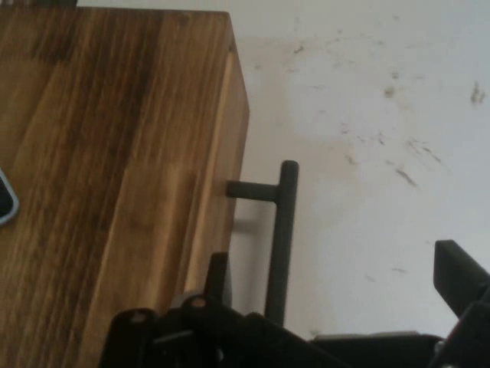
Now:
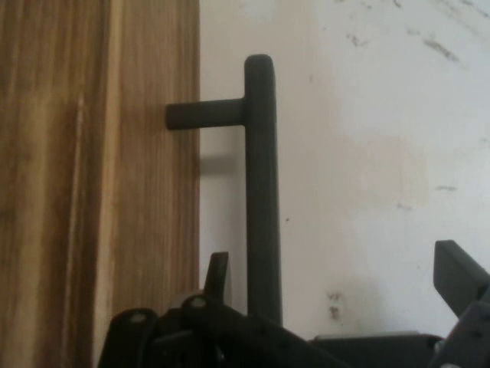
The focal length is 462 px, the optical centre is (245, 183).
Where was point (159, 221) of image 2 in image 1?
[214, 253]
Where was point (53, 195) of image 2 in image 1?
[176, 222]
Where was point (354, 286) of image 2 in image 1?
[329, 326]
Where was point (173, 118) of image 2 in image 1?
[232, 189]
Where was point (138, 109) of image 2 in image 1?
[218, 181]
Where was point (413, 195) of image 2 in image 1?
[376, 270]
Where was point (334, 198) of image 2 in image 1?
[322, 263]
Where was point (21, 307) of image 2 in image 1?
[149, 280]
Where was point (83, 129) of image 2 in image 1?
[197, 188]
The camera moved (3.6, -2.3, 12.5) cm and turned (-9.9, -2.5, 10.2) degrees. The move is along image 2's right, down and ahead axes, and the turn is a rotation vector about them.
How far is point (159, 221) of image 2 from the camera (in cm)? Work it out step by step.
Match in image 1: (214, 253)
Lens distortion: small
Without the rotation = (214, 253) rotated by (9.9, 2.5, -10.2) degrees = (240, 176)
Shift in x = 240 − 159 = 81 px
Pixels from centre = 240 − 245 = -5 px
Depth = (focal length × move right − pixels from centre × move ahead) / shift = (462 × 3.6 − (-5) × 12.5) / 81 = (1663.2 − (-62.5)) / 81 = 1725.7 / 81 = 21.3 cm
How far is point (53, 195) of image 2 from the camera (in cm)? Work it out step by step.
Match in image 1: (176, 222)
Lens distortion: small
Without the rotation = (176, 222) rotated by (9.9, 2.5, -10.2) degrees = (197, 152)
Shift in x = 197 − 53 = 144 px
Pixels from centre = 197 − 245 = -48 px
Depth = (focal length × move right − pixels from centre × move ahead) / shift = (462 × 3.6 − (-48) × 12.5) / 144 = (1663.2 − (-600)) / 144 = 2263.2 / 144 = 15.7 cm
